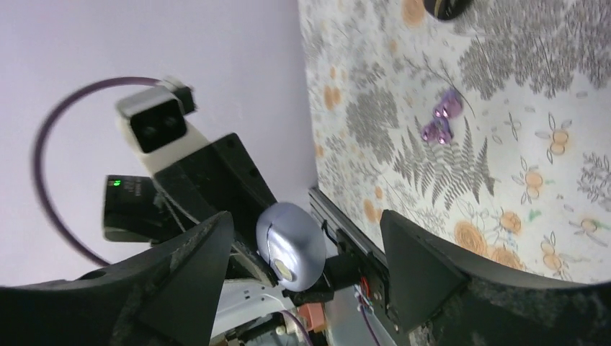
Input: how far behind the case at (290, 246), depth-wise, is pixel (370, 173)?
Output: 30.8 cm
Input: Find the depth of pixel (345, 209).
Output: 61.5 cm
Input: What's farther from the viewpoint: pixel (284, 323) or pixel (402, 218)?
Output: pixel (284, 323)
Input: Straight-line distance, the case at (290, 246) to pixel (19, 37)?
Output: 72.2 cm
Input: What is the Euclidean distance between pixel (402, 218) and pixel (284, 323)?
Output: 155.7 cm
